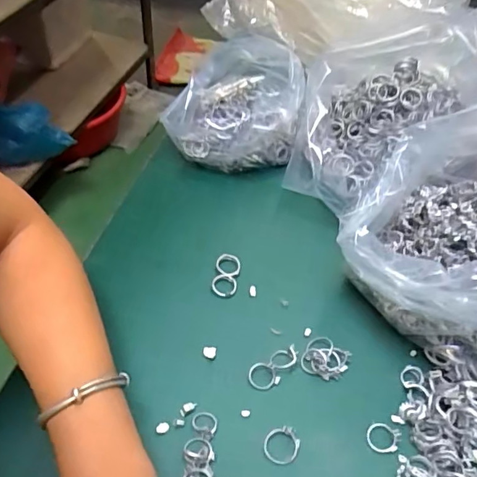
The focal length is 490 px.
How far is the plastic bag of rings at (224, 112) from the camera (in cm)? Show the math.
Endpoints: (160, 117), (298, 116)
Physical size ≈ 15.3 cm
Apparent size = sqrt((298 - 160)^2 + (117 - 116)^2) = 138 px
Depth = focal length * physical size / apparent size = 490 * 15.3 / 138 = 54.3 cm
